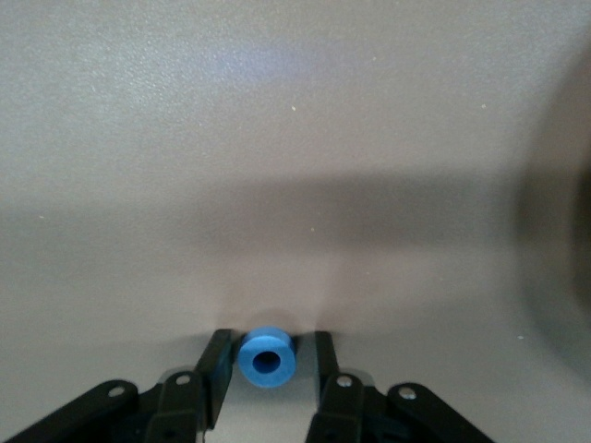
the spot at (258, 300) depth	15 centimeters.
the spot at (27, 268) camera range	15 centimeters.
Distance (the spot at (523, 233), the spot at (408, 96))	7 centimeters.
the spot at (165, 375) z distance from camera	16 centimeters.
